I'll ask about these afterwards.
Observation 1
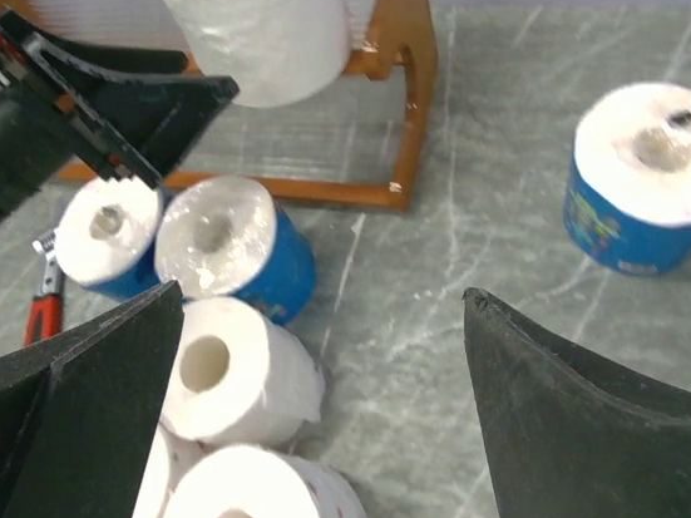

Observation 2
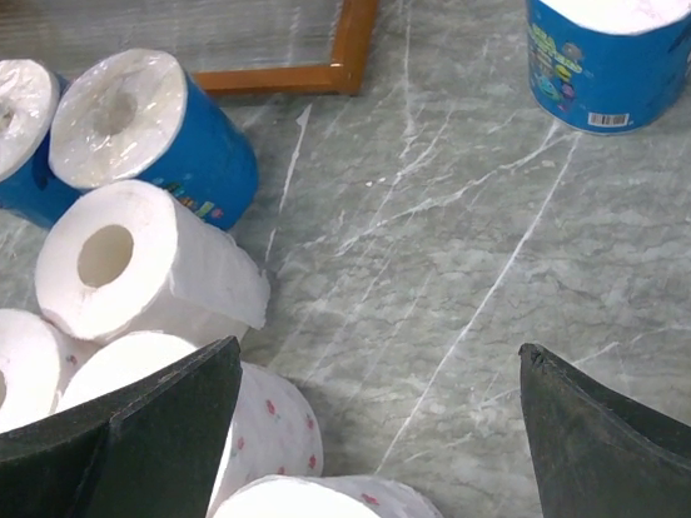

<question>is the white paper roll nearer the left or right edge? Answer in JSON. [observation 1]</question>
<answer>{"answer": "right"}</answer>
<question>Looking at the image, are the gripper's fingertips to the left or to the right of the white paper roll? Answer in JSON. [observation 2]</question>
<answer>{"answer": "right"}</answer>
